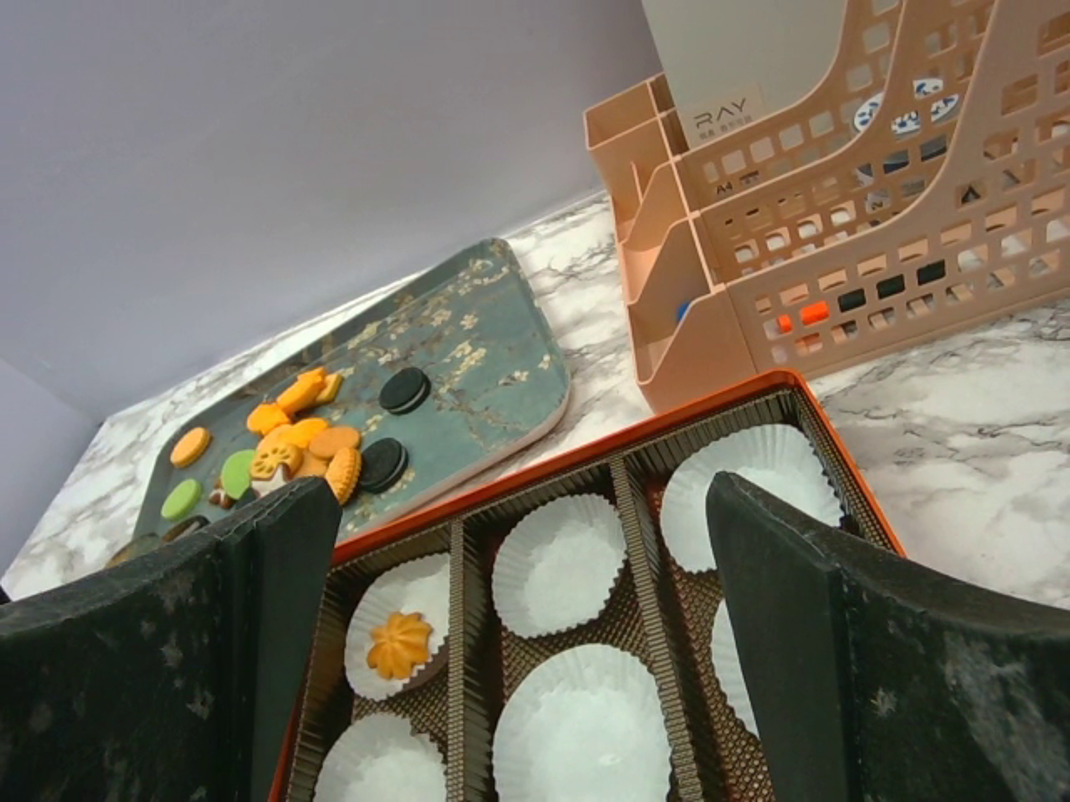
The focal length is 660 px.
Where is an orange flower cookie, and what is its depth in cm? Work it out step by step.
Pixel: (398, 650)
Edges: (395, 678), (403, 613)
Span in the image = √((403 − 395)² + (678 − 613)²) = 65 px
Actual span ≈ 3.8 cm
Depth = focal length × actual span ÷ span in the image = 660 × 3.8 ÷ 65 = 38.6 cm
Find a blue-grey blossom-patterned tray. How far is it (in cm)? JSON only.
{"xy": [465, 324], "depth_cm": 61.7}
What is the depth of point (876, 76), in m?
0.421
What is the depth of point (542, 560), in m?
0.389
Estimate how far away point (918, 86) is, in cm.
35.5
